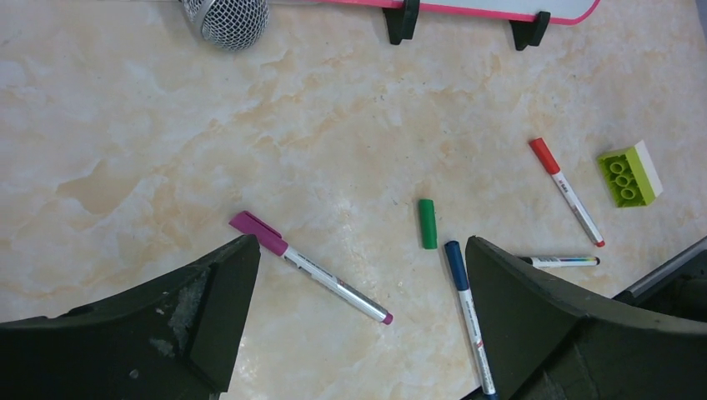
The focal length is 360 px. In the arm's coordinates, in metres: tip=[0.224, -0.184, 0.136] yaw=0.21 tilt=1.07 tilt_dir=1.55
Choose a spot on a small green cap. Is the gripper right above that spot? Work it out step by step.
Small green cap: pixel (428, 224)
Spot straight below the gripper: (295, 249)
Offset right in the image: about 0.110 m
Offset up in the image: about 0.022 m
Image right, in the arm's axes = (cos(yaw), sin(yaw)) = (cos(0.21), sin(0.21)) = (0.978, 0.208)
Image up, in the arm's axes = (-sin(yaw), cos(yaw)) = (-0.208, 0.978)
Move = offset right * image right + offset up * image up = 0.110 * (0.978, 0.208) + 0.022 * (-0.208, 0.978) = (0.103, 0.044) m
New position = tip + move = (0.224, -0.184) + (0.103, 0.044) = (0.327, -0.140) m
Distance to move = sqrt(0.103^2 + 0.044^2) = 0.112 m
Lined up (within 0.02 m)? 0.112 >= 0.02, so no
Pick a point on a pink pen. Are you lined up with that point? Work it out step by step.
Pink pen: pixel (246, 222)
Spot straight below the gripper: (295, 249)
Offset right in the image: about -0.034 m
Offset up in the image: about 0.017 m
Image right, in the arm's axes = (cos(yaw), sin(yaw)) = (cos(0.21), sin(0.21)) = (0.978, 0.208)
Image up, in the arm's axes = (-sin(yaw), cos(yaw)) = (-0.208, 0.978)
Move = offset right * image right + offset up * image up = -0.034 * (0.978, 0.208) + 0.017 * (-0.208, 0.978) = (-0.037, 0.010) m
New position = tip + move = (0.224, -0.184) + (-0.037, 0.010) = (0.187, -0.174) m
Distance to move = sqrt((-0.037)^2 + 0.010^2) = 0.038 m
Lined up (within 0.02 m)? 0.038 >= 0.02, so no
